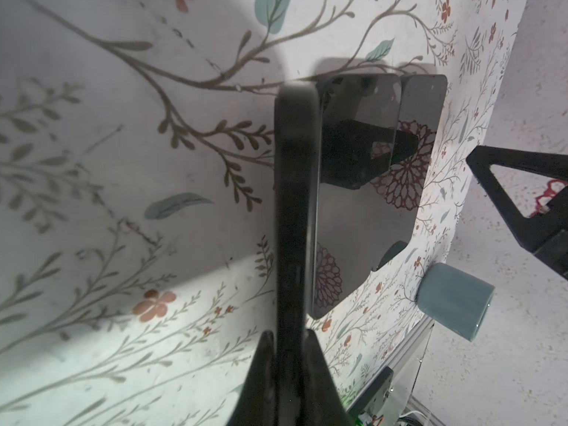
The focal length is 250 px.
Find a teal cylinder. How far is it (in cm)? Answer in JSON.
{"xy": [455, 297], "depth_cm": 32.5}
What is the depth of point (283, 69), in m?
0.107
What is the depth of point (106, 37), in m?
0.067
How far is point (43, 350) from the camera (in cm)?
7.9
